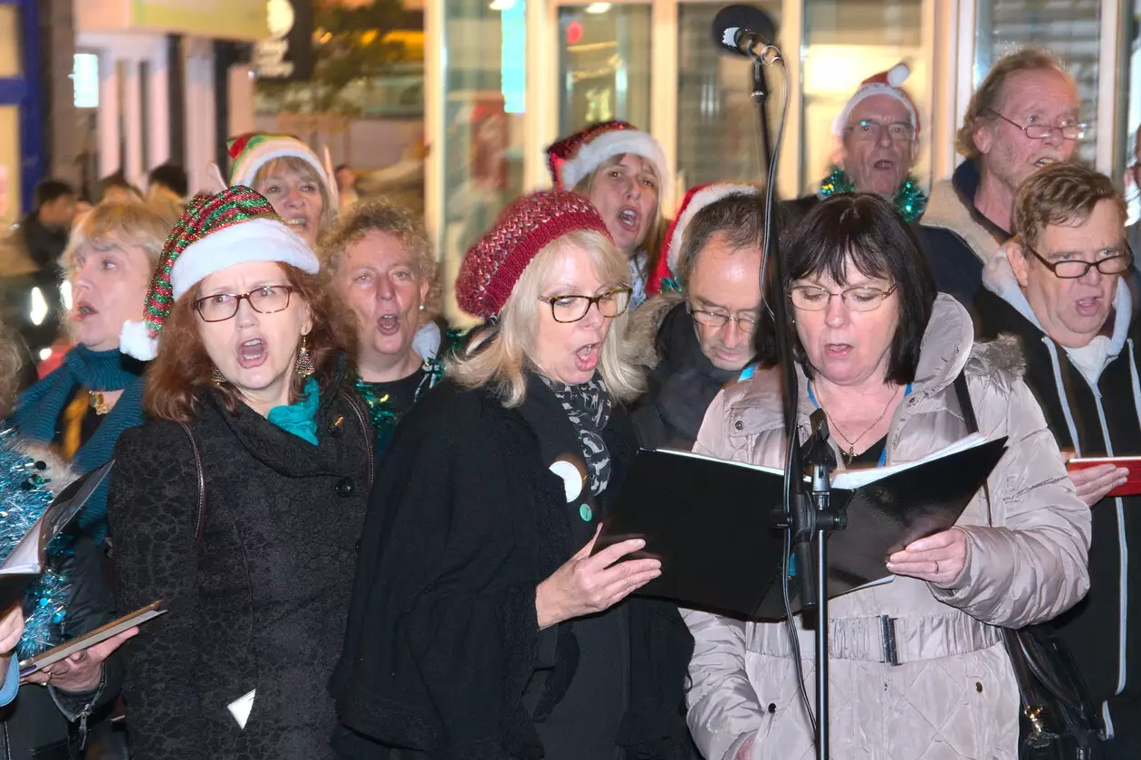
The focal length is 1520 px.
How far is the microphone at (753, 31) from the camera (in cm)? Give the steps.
Opposite edges: (711, 29), (778, 29)
True span across the line of sight ~ 10.1 cm
Span in the image = 778 - 711 = 67 px
Distance = focal length * true span / span in the image = 1520 * 10.1 / 67 = 229.1 cm
